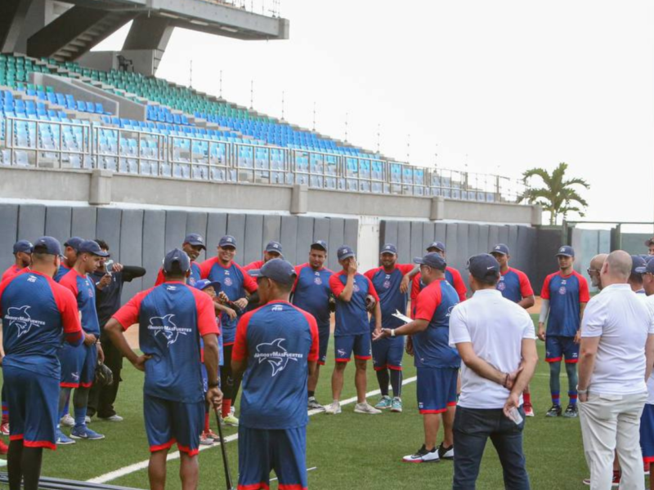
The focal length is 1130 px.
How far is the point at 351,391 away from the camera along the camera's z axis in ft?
54.4

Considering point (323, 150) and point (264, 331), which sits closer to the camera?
point (264, 331)

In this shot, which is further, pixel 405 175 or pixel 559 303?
pixel 405 175

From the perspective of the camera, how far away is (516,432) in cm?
793

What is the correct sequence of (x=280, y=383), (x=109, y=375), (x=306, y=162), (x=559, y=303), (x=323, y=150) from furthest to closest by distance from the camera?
(x=323, y=150) > (x=306, y=162) > (x=559, y=303) > (x=109, y=375) > (x=280, y=383)

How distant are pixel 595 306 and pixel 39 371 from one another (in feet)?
13.5

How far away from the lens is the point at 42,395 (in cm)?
831

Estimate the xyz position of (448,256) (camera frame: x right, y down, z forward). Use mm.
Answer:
(4064, 370, 38094)

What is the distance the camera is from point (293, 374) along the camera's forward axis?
7.72m

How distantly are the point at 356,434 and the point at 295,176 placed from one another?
20459 millimetres

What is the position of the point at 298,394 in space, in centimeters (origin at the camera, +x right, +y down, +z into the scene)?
(-19, 103, 775)

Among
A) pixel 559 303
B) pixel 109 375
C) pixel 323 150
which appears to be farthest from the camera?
pixel 323 150

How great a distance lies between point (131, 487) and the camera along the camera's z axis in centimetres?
973

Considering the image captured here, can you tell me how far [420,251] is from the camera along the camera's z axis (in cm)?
3762

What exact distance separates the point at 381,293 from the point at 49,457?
5761mm

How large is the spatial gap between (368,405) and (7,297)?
714 centimetres

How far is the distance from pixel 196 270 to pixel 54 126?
17456 mm

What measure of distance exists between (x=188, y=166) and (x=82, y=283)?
61.7ft

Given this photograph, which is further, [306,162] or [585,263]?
[585,263]

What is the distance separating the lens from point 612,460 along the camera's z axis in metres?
8.33

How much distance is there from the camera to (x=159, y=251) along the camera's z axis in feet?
90.2

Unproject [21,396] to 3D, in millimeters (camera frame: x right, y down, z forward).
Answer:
(-2264, 1125, 8309)

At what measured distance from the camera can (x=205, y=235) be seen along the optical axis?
28.8 metres
